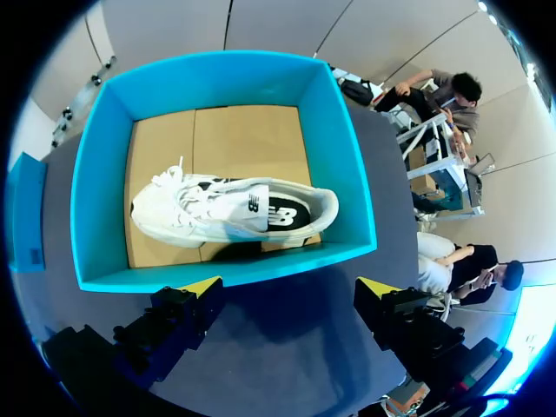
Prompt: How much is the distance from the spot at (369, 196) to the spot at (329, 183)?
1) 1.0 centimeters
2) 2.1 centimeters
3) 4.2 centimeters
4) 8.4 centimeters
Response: 4)

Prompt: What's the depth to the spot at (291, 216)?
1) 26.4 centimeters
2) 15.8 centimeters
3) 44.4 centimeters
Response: 1)

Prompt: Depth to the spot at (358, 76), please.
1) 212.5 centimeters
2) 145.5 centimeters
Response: 2)

